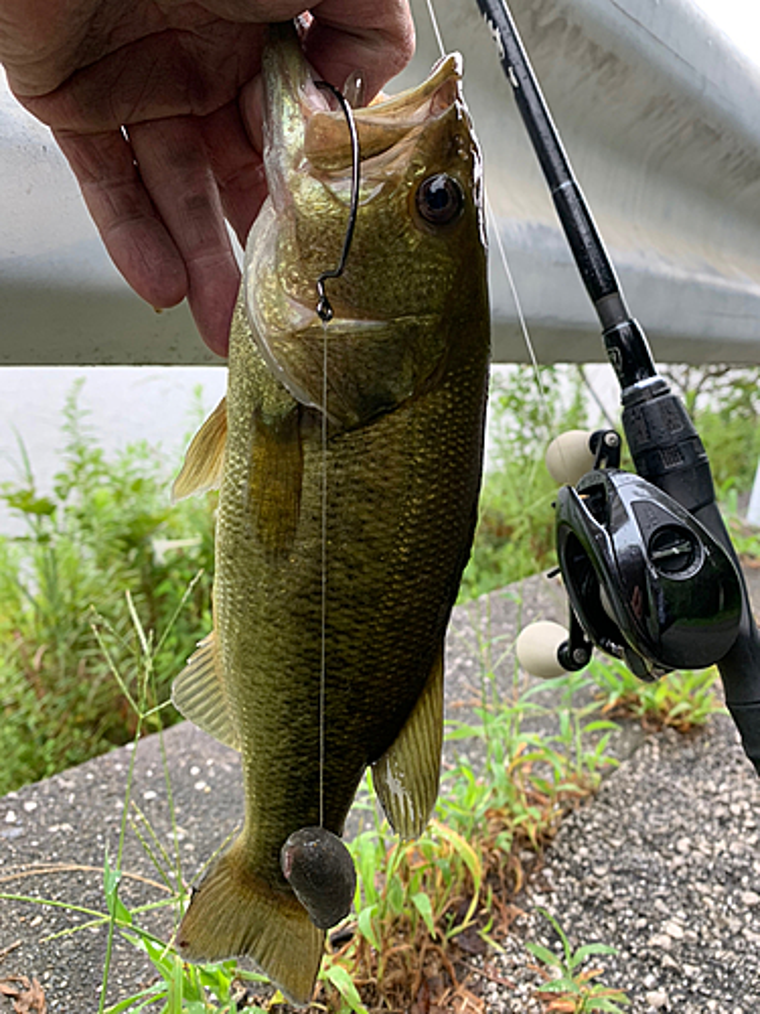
(1) For a 40mm opening, is the largemouth bass narrow enough?
Solution: Nope.
(2) How wide should I open the fingers to get around the baitcasting reel at pixel x=631, y=572?
Solution: About 82mm.
(3) The largemouth bass — real length?
Solution: About 286mm.
(4) Find the depth of the largemouth bass.
Solution: About 368mm.
(5) Give the true size of the fishing hook along its longest axis.
Solution: About 69mm.
